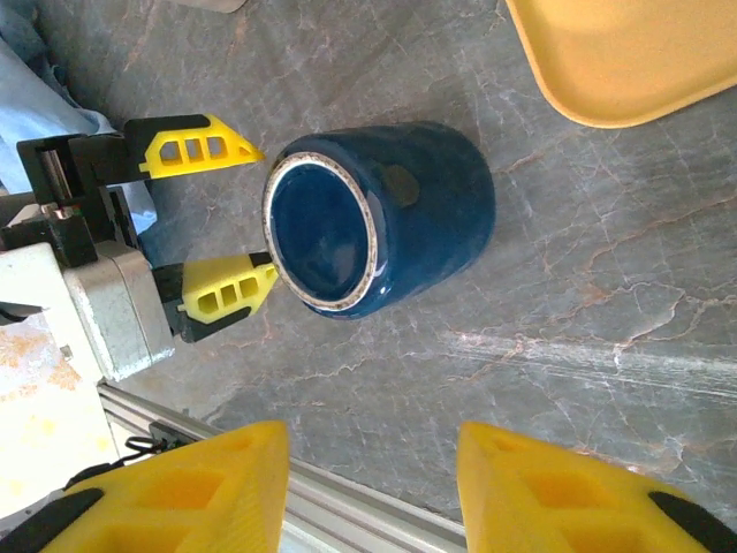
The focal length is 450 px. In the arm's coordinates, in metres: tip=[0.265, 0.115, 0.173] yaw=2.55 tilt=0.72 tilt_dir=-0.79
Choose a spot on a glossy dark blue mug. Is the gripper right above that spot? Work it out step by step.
Glossy dark blue mug: pixel (377, 212)
Going straight down, the gripper lands at: (595, 265)
Offset right in the picture ~ -0.061 m
Offset up in the picture ~ 0.029 m
Picture right, in the arm's axes = (cos(yaw), sin(yaw)) = (cos(2.55), sin(2.55)) = (-0.830, 0.558)
Picture up, in the arm's axes = (-sin(yaw), cos(yaw)) = (-0.558, -0.830)
Move = offset right * picture right + offset up * picture up = -0.061 * (-0.830, 0.558) + 0.029 * (-0.558, -0.830) = (0.034, -0.058) m
New position = tip + move = (0.265, 0.115) + (0.034, -0.058) = (0.299, 0.057) m
Length of the move = sqrt(0.034**2 + (-0.058)**2) = 0.067 m
Lined up (within 0.02 m)? 0.067 >= 0.02, so no
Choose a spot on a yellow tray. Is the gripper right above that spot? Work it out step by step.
Yellow tray: pixel (615, 63)
Going straight down, the gripper lands at: (595, 265)
Offset right in the picture ~ -0.004 m
Offset up in the picture ~ 0.085 m
Picture right, in the arm's axes = (cos(yaw), sin(yaw)) = (cos(2.55), sin(2.55)) = (-0.830, 0.558)
Picture up, in the arm's axes = (-sin(yaw), cos(yaw)) = (-0.558, -0.830)
Move = offset right * picture right + offset up * picture up = -0.004 * (-0.830, 0.558) + 0.085 * (-0.558, -0.830) = (-0.044, -0.073) m
New position = tip + move = (0.265, 0.115) + (-0.044, -0.073) = (0.221, 0.042) m
Length of the move = sqrt((-0.044)**2 + (-0.073)**2) = 0.085 m
Lined up (within 0.02 m)? 0.085 >= 0.02, so no
